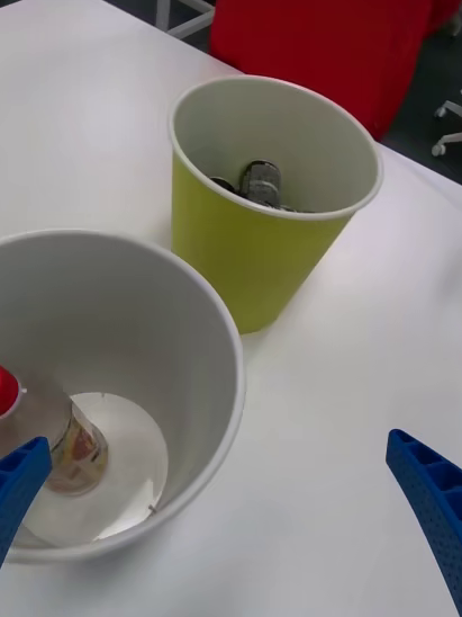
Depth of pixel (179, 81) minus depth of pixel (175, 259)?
528 millimeters
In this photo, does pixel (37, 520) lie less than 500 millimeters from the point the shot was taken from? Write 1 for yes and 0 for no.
1
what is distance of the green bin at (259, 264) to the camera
421 millimeters
